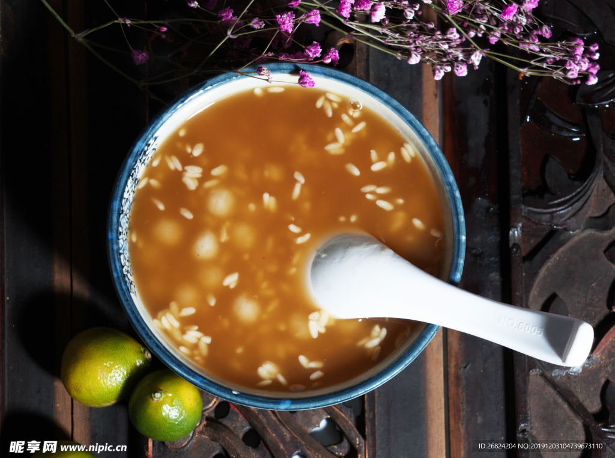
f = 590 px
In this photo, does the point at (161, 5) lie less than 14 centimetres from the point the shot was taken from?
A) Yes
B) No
B
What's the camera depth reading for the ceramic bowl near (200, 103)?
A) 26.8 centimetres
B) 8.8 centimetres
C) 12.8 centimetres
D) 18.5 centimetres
A
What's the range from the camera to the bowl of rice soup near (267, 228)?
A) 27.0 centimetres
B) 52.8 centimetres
A
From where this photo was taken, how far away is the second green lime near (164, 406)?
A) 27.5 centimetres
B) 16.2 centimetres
A
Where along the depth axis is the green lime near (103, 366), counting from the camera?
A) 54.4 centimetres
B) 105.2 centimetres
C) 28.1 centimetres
C
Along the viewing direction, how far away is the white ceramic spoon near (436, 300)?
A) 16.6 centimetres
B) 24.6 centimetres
B
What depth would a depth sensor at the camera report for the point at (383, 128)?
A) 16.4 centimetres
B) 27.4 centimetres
B
